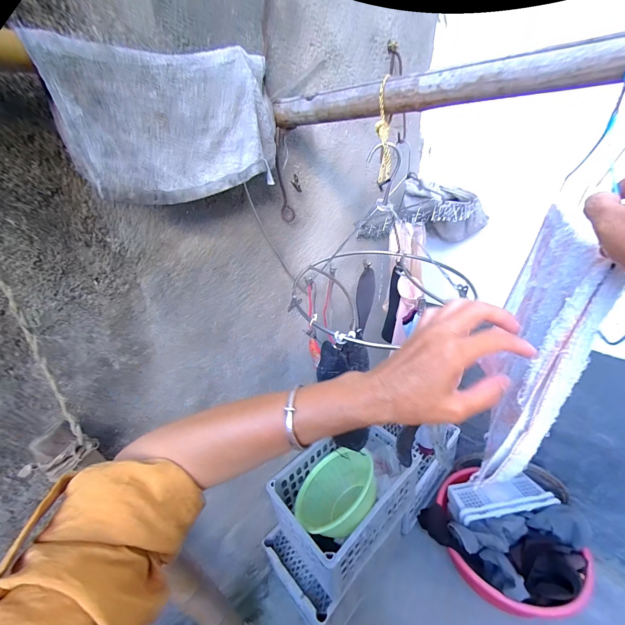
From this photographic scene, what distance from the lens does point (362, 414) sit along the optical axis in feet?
0.762

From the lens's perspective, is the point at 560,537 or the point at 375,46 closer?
the point at 375,46

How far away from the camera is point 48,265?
408 millimetres

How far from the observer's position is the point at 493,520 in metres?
0.961

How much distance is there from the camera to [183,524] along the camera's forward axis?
23.3cm

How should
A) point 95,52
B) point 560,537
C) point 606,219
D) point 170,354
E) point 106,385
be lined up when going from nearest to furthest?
point 606,219 < point 95,52 < point 106,385 < point 170,354 < point 560,537

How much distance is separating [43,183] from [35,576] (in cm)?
44.6

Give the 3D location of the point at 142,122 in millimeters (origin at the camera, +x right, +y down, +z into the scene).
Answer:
(-223, -250, 382)

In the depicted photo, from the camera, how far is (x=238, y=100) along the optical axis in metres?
0.469

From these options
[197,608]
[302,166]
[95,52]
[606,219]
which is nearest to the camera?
[606,219]

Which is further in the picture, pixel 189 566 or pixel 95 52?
pixel 189 566

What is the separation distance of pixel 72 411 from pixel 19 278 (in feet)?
0.721

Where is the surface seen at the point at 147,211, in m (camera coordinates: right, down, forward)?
(-0.266, -0.163, 0.469)

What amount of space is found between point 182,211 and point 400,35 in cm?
75.3

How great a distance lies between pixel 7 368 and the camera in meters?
0.411

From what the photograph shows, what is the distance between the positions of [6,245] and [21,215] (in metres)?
0.048

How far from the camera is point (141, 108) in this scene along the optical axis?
1.245 ft

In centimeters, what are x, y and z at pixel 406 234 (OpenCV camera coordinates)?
(24.1, -20.0, 74.5)

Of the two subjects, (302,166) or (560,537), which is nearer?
(302,166)

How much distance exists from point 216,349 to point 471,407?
0.534 metres

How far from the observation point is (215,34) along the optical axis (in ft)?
1.531

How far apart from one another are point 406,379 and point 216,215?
18.82 inches

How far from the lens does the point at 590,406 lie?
98.8 centimetres
